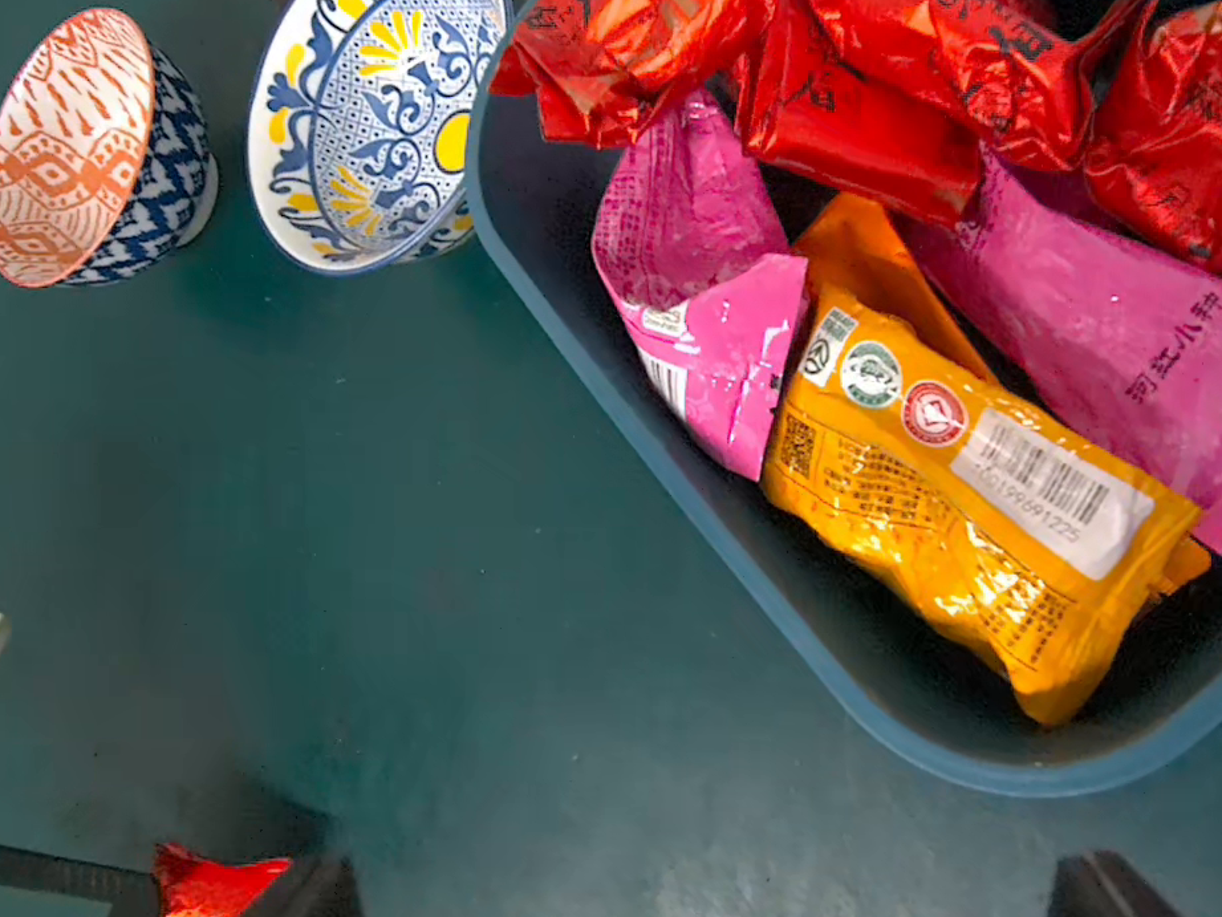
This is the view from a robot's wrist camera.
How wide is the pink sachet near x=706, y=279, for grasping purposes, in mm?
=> About 44 millimeters.
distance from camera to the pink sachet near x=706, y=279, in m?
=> About 0.248 meters.
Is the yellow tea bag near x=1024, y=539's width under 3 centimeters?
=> No.
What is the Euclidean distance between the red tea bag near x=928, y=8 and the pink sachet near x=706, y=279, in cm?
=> About 8.3 centimeters.
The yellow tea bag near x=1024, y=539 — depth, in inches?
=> About 7.6 inches.
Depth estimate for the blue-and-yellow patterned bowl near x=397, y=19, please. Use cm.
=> About 34.1 centimeters.
